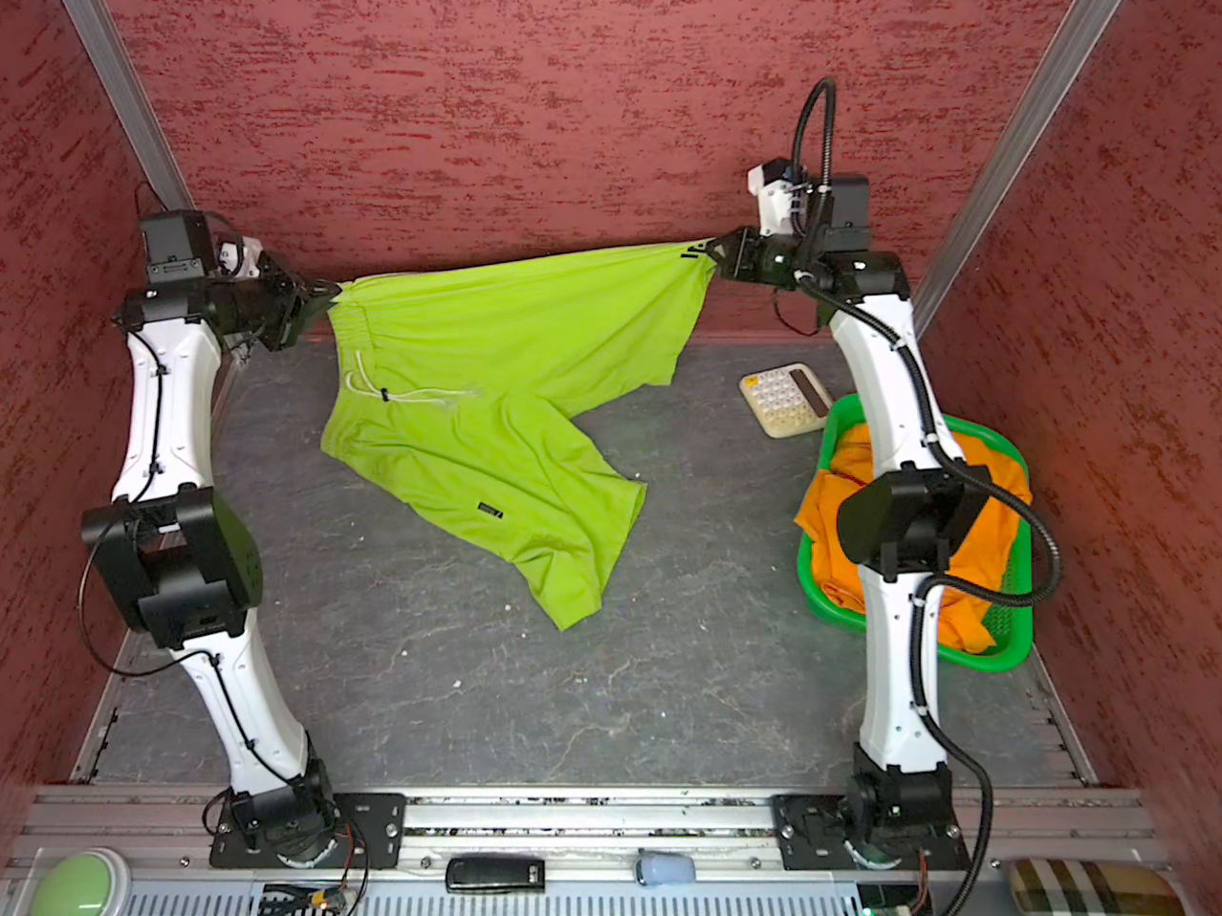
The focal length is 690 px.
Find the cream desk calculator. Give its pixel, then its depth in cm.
(787, 401), 113.9 cm
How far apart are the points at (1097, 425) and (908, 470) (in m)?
0.439
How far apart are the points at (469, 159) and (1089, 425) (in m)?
0.889
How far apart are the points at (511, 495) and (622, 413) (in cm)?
25.6
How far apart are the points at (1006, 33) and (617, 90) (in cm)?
49.9
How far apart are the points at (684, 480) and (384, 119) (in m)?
0.681
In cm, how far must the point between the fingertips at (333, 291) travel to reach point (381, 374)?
16.7
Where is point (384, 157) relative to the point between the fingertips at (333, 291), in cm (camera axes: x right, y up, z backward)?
3.5, 21.5, -13.1
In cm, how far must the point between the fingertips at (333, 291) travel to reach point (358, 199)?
25.6
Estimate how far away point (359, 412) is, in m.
1.035
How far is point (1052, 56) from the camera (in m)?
0.892
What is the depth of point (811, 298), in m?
0.709
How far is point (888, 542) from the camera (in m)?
0.636
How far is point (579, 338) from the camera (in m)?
1.002
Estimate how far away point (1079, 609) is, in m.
0.877
